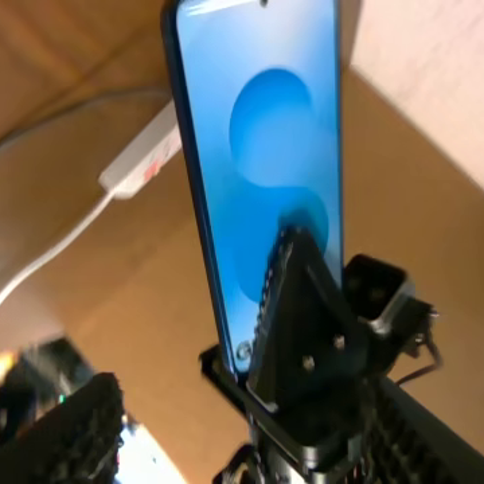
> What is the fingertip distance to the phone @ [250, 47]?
About 11.2 cm
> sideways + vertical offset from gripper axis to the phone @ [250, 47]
Right: 0.2 cm; up: 6.7 cm
